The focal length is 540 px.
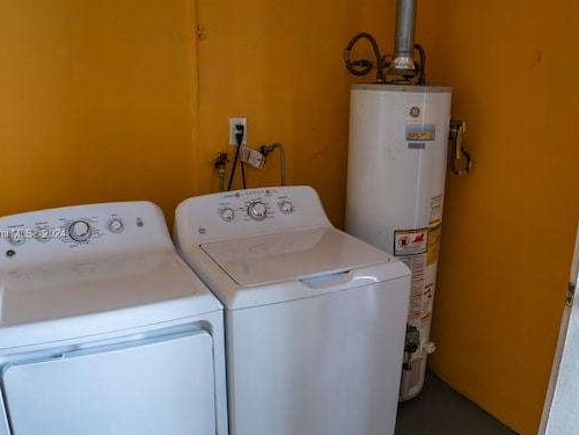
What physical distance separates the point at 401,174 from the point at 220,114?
70 cm

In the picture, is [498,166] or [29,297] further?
[498,166]

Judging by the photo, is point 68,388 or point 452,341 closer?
point 68,388

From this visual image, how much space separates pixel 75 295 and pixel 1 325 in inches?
8.0

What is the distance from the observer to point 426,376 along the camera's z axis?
2.42 metres

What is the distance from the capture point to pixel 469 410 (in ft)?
7.20

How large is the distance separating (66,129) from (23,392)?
3.03 feet

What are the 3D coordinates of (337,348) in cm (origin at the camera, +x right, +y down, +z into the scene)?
(14, 38, 156)

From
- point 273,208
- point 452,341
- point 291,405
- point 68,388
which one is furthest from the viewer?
point 452,341

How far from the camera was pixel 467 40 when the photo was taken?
2.07 metres

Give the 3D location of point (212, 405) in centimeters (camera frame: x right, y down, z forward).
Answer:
(-21, 50, 144)

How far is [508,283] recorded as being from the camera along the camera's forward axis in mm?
2010

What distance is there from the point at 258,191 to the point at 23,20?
0.91 m

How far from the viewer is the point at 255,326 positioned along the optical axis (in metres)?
1.42

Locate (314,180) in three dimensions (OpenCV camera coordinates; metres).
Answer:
(0.10, -0.15, 2.26)

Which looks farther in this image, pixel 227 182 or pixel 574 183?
pixel 227 182

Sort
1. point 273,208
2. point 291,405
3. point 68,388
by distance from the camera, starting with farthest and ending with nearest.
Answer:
1. point 273,208
2. point 291,405
3. point 68,388

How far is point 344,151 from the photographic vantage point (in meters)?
2.29

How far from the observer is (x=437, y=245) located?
2.11m

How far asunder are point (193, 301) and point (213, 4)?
1103 mm

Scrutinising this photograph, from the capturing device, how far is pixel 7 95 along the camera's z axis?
1.72 metres

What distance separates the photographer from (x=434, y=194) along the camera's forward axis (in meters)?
2.00

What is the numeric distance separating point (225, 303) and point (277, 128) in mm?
934
